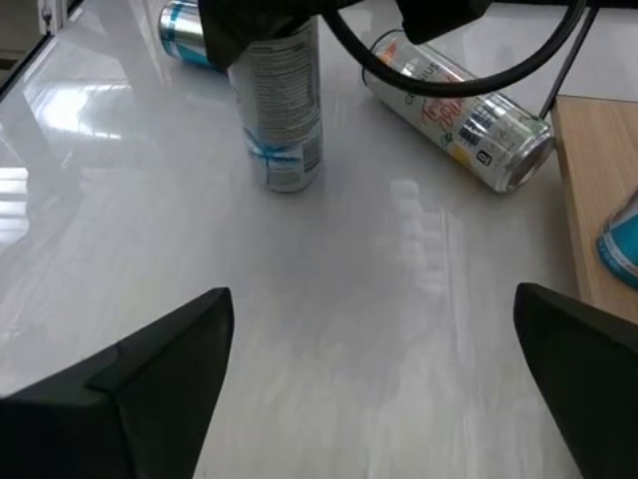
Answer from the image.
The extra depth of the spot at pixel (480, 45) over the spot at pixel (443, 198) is 0.109 m.
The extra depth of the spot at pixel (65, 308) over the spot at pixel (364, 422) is 0.047 m.
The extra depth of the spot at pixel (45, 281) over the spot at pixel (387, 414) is 0.057 m.
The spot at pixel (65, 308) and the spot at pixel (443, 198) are 0.275 m apart.
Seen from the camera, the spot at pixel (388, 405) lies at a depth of 0.243 m.
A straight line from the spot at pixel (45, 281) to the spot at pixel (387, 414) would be 0.243 m long.
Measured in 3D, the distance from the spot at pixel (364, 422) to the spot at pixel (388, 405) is 0.017 m.
